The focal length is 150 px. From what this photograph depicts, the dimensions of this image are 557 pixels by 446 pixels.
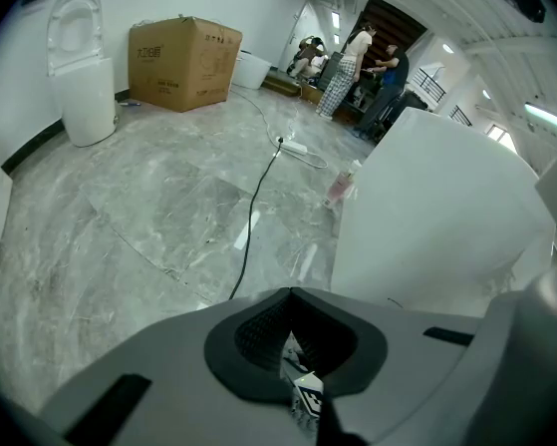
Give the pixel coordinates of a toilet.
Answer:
(80,75)

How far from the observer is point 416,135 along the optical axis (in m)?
0.332

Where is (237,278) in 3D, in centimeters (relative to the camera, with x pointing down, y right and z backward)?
(15.7, -11.5, -40.2)

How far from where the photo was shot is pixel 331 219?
0.664 meters

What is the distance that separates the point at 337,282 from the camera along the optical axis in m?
0.449

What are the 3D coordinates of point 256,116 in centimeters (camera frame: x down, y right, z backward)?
(-90.4, -19.5, -110.2)

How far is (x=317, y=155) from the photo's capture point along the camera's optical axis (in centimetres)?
100.7

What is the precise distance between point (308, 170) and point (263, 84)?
2.452 meters

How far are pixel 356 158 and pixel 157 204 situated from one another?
1568 mm

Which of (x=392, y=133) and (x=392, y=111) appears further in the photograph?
(x=392, y=111)

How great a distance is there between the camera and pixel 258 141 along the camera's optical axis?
853 millimetres

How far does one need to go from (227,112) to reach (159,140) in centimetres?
63.3

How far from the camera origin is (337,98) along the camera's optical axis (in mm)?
1637

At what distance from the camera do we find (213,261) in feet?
1.330

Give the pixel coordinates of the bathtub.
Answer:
[433,214]

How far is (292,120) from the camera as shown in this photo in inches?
51.68

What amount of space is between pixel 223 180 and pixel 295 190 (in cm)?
32.6

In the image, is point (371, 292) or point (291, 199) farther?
point (291, 199)

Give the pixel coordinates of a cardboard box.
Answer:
(185,61)

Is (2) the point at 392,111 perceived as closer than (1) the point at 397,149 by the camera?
No
